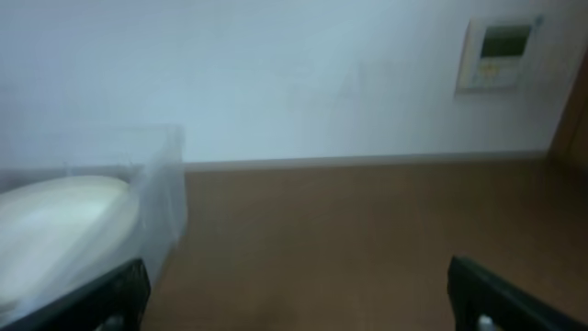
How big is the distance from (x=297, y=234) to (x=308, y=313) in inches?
4.94

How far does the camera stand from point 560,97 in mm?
599

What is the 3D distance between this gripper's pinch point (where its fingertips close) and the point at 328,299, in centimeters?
24.6

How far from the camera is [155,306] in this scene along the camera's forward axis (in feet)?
1.021

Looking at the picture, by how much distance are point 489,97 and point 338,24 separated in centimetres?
34.0

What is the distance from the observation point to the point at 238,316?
297 millimetres

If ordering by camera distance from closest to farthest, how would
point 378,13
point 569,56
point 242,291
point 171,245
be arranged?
point 242,291
point 171,245
point 378,13
point 569,56

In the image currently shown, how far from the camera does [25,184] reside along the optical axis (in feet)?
1.450

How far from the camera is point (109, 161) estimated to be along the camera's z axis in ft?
1.431

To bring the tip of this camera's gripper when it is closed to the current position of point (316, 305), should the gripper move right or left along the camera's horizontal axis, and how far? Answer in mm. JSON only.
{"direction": "right", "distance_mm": 26}

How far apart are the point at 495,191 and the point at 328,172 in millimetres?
285

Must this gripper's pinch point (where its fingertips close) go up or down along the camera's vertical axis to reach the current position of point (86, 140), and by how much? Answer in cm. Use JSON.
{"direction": "up", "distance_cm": 7.0}

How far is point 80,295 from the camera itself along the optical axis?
2.73 inches

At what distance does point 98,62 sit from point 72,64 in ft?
0.170

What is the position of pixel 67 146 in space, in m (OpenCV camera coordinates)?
(-0.325, -0.026, 0.428)

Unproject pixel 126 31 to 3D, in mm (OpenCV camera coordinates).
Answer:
(-303, -243, 542)

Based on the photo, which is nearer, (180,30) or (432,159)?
(180,30)

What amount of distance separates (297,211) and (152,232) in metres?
0.212

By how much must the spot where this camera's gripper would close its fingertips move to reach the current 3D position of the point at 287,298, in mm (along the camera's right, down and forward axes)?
(-4, 107, 221)

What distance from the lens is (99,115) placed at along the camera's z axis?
0.602 meters

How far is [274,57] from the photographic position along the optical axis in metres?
0.562

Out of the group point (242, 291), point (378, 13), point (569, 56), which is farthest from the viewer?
point (569, 56)

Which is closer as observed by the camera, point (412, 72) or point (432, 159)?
point (412, 72)

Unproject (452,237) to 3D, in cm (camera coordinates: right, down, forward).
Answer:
(21.4, 9.7, 39.3)

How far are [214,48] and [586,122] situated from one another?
2.378 ft

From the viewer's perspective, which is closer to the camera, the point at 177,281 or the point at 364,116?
the point at 177,281

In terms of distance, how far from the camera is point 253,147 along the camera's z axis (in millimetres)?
633
